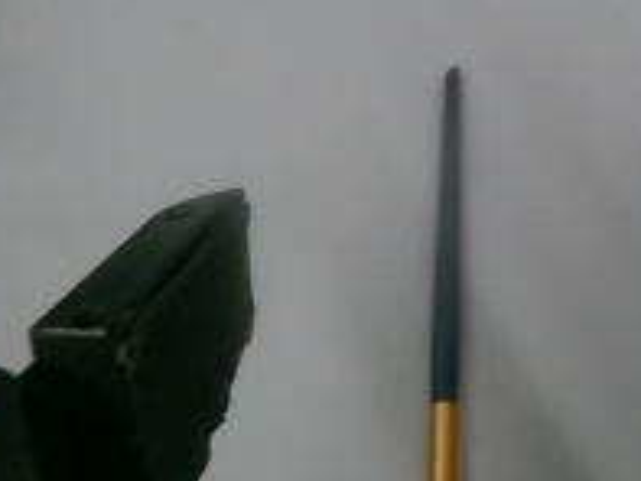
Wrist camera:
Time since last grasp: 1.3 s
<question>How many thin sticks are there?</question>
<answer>There is one thin stick.</answer>
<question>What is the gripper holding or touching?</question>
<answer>Nothing that can be seen</answer>
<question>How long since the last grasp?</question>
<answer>1.3 s</answer>
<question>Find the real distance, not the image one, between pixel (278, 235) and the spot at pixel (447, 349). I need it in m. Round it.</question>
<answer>about 0.06 metres</answer>
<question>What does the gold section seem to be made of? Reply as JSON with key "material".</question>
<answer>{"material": "metal or gold-painted material"}</answer>
